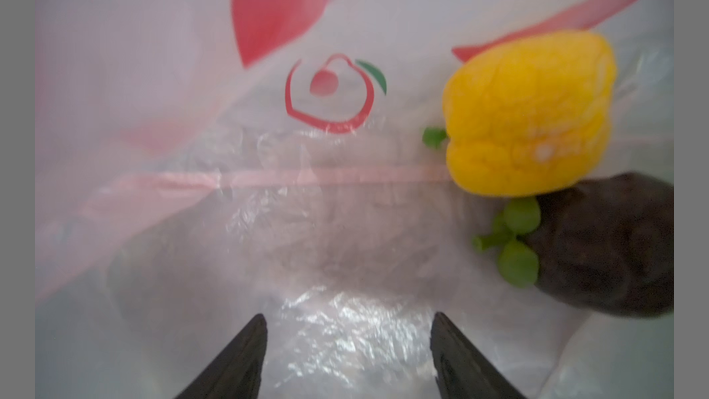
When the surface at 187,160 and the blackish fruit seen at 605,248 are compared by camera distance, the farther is the surface at 187,160.
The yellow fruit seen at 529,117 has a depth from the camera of 8 centimetres.
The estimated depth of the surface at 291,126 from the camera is 15 centimetres.
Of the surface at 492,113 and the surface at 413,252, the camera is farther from the surface at 413,252.
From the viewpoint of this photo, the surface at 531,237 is 10 centimetres away.
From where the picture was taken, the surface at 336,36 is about 15 centimetres away.
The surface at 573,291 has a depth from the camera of 9 centimetres.
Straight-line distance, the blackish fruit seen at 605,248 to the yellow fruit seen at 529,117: 5 centimetres.
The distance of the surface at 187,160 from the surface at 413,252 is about 17 centimetres.
